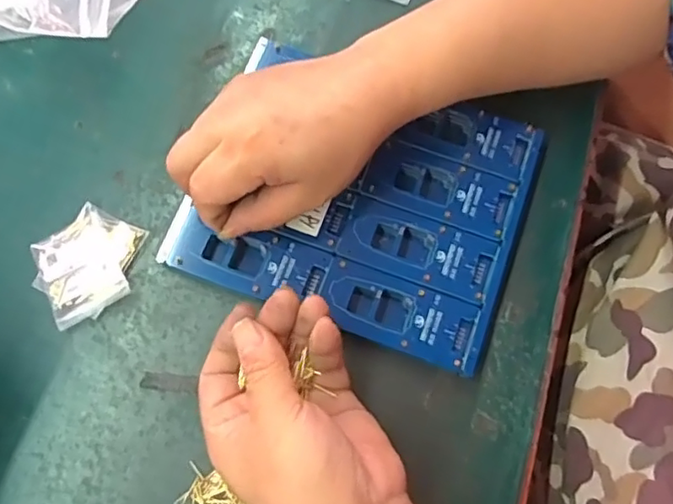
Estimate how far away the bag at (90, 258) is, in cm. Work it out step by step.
Endpoints: (50, 306), (148, 231)
Actual span ≈ 7.3 cm
Apparent span = √((148 − 50)² + (306 − 231)²) = 123 px
Focal length ≈ 610 px
Depth = focal length × actual span ÷ apparent span = 610 × 7.3 ÷ 123 = 36.2 cm
